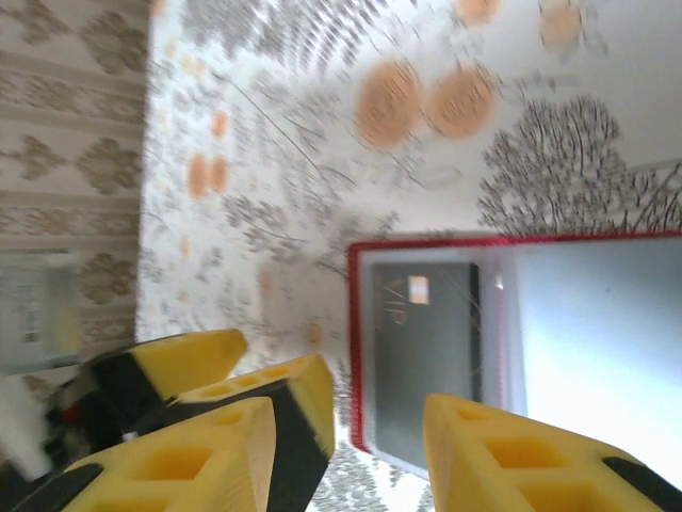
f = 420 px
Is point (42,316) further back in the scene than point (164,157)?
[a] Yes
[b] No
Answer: [b] No
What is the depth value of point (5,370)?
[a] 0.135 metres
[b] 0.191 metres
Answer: [a] 0.135 metres
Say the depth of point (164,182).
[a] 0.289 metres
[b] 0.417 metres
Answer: [b] 0.417 metres
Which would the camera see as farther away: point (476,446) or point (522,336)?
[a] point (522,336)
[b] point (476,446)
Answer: [a] point (522,336)
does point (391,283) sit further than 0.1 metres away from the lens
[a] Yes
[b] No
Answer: [a] Yes
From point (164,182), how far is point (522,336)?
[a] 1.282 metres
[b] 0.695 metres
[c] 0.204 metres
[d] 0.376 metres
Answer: [d] 0.376 metres
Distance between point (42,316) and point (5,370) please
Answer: 0.020 metres.
